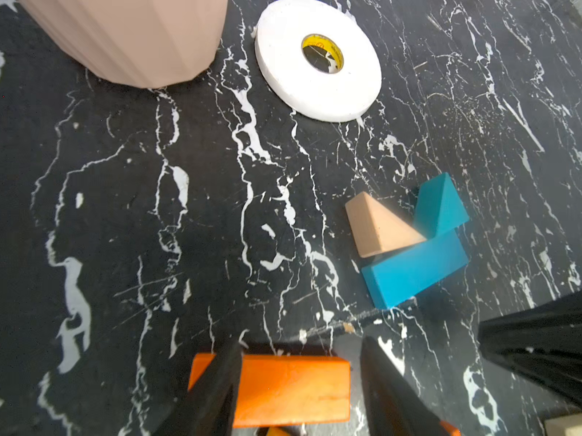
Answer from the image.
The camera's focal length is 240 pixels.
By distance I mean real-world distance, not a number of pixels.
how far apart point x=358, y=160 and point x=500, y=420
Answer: 8.5 inches
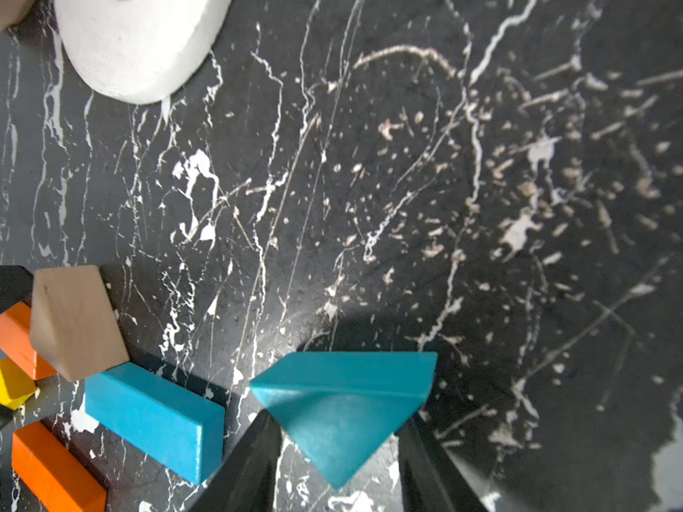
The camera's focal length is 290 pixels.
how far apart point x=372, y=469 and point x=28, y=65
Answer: 12.0 inches
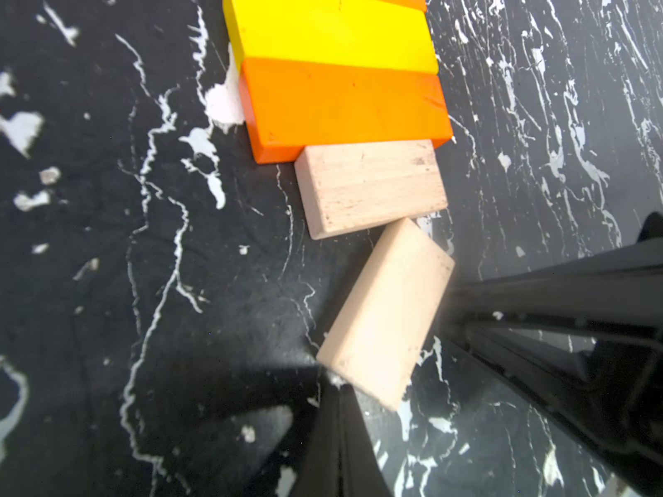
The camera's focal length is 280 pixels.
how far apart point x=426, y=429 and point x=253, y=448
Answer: 2.7 inches
